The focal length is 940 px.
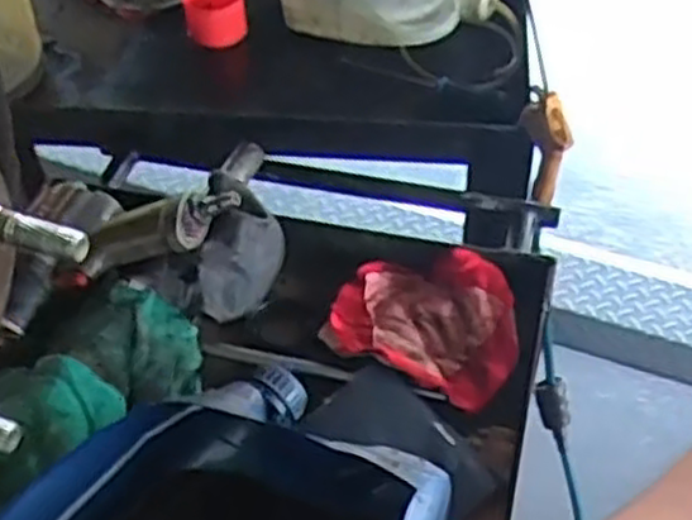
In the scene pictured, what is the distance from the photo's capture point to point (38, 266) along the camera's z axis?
747 mm

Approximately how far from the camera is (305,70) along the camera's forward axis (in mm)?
1055

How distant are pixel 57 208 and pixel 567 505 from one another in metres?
0.71

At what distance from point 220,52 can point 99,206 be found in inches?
14.13

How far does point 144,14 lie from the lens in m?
1.13

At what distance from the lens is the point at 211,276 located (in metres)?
0.75

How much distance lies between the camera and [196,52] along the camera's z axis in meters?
1.10

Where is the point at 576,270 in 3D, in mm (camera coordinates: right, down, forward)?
(445, 19, 1785)

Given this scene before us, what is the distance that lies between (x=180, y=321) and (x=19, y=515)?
197 mm

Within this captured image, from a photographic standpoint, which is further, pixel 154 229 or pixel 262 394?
pixel 154 229

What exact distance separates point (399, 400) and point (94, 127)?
0.42 m

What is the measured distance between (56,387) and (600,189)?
151.2 cm

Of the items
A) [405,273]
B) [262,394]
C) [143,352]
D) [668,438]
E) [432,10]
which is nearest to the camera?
[262,394]

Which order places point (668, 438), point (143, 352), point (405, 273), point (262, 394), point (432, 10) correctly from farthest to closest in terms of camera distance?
point (668, 438)
point (432, 10)
point (405, 273)
point (143, 352)
point (262, 394)

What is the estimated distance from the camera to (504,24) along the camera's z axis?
1.03m

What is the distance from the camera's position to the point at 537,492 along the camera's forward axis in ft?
3.79

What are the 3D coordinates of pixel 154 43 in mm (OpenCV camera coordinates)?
(-216, -246, 1097)

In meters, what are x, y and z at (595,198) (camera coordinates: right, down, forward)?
(0.527, -0.132, 1.957)

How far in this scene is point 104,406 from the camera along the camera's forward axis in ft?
2.24

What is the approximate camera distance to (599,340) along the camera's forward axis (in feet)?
5.55

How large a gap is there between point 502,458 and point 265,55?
608 millimetres

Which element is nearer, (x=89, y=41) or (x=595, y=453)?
(x=89, y=41)

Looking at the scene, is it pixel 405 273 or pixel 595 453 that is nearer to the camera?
pixel 405 273
